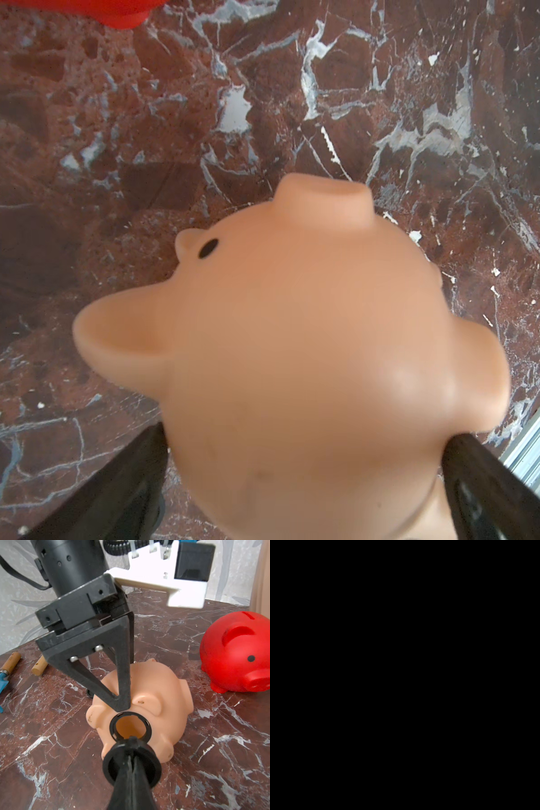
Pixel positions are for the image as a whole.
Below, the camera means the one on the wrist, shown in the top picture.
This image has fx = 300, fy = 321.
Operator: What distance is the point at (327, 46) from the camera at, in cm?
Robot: approx. 14.8 cm
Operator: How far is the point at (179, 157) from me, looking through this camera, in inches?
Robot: approx. 5.6 in
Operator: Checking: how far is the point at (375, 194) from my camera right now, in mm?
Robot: approx. 170 mm
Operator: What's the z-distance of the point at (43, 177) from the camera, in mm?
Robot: approx. 132 mm
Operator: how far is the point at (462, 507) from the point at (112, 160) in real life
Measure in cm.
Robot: approx. 16.8 cm
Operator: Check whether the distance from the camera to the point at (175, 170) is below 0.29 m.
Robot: yes
